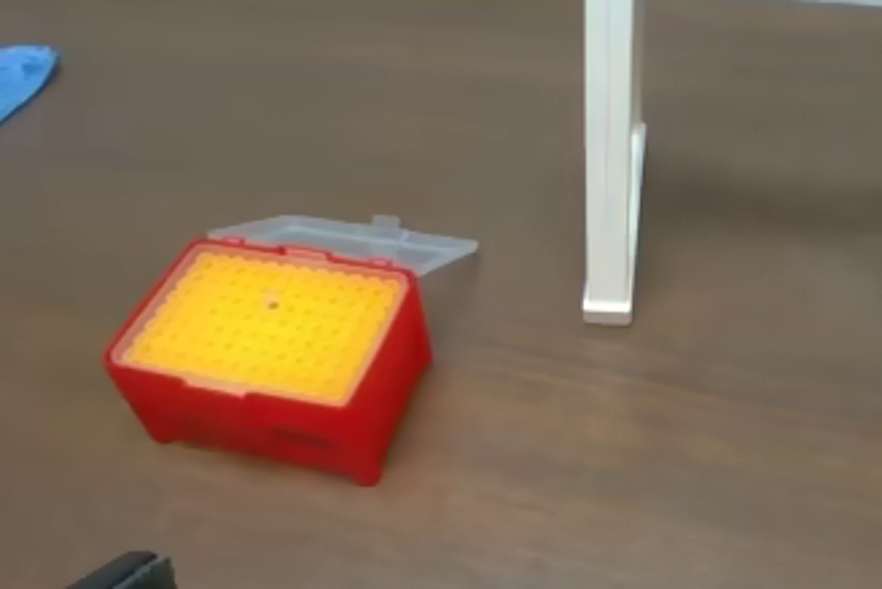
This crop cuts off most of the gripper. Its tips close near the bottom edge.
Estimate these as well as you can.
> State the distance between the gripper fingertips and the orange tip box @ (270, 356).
31.3 centimetres.
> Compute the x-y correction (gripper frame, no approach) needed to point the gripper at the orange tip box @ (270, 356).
13.0 centimetres left / 13.4 centimetres down.
